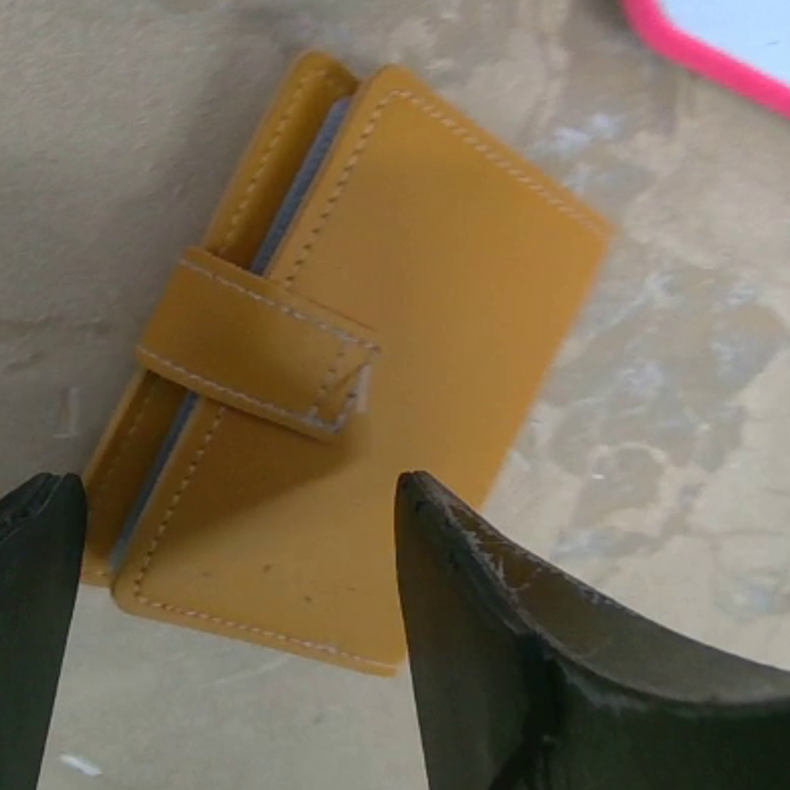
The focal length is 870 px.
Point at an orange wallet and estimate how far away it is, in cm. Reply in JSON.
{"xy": [378, 287], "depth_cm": 15.1}
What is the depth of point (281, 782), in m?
0.19
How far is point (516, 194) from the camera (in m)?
0.16
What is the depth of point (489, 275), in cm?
16.1
